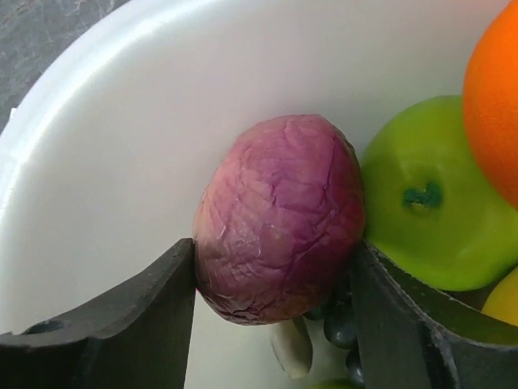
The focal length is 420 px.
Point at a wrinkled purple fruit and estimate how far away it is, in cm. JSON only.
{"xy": [277, 217], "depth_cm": 12.0}
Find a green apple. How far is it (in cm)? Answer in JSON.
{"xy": [442, 209], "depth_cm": 13.9}
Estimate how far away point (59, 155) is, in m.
0.114
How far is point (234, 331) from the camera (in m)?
0.206
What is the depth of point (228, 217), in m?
0.125
